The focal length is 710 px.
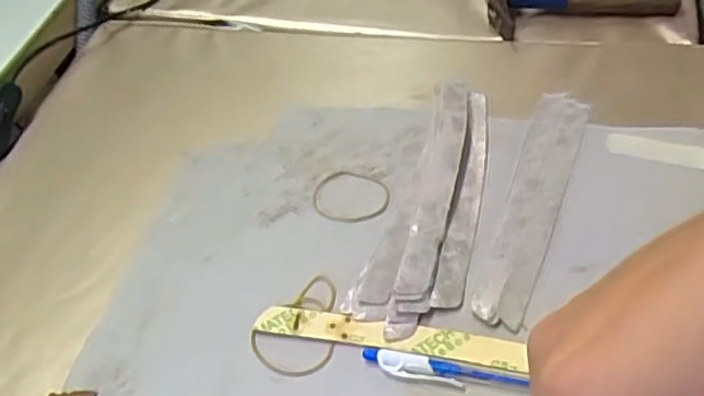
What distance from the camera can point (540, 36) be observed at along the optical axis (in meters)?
0.584

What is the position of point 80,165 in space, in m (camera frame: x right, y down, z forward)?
(-0.204, -0.024, 0.530)

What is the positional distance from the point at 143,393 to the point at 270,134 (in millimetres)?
212

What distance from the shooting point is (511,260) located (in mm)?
428

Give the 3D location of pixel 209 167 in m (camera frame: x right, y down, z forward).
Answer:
(-0.103, -0.022, 0.508)

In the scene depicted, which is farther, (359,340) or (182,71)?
(182,71)

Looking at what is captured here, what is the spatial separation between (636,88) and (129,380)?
1.322ft

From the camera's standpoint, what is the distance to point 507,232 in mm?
440

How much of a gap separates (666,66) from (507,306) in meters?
0.253

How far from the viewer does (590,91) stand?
0.525 m

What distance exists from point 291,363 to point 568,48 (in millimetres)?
344

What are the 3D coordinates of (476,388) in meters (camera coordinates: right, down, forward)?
(0.067, 0.103, 0.380)

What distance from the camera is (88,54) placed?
608 mm

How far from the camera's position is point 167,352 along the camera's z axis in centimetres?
41.2

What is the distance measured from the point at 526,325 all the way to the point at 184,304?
20.4cm

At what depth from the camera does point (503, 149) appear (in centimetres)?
49.4

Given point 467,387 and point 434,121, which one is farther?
point 434,121

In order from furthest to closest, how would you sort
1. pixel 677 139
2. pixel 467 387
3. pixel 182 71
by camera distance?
pixel 182 71 > pixel 677 139 > pixel 467 387

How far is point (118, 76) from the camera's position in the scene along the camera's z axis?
0.587 metres

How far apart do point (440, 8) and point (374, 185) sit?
0.220m

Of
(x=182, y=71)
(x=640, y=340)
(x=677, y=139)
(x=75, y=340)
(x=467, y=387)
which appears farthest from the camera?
(x=182, y=71)

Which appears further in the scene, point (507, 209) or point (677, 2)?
point (677, 2)

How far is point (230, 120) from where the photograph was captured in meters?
0.540
